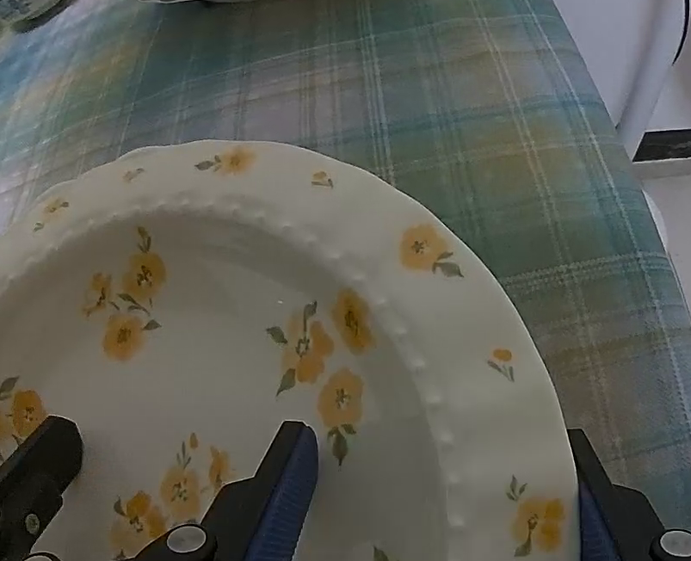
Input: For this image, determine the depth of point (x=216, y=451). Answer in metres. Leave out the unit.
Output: 0.131
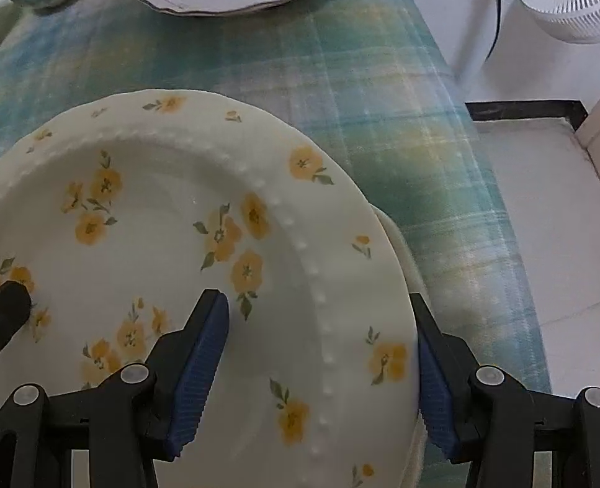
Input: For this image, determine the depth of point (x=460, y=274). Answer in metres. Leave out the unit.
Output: 0.179
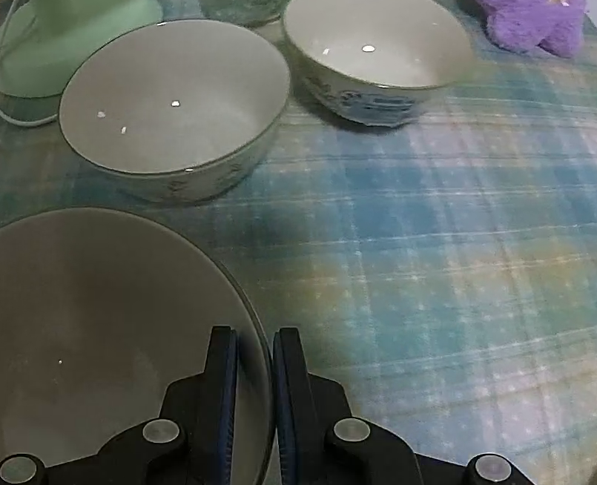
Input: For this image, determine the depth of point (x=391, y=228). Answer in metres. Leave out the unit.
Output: 0.269
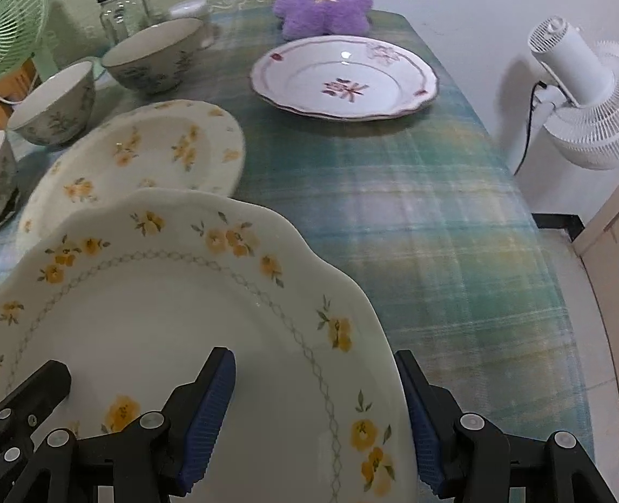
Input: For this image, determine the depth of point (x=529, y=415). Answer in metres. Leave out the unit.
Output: 0.145
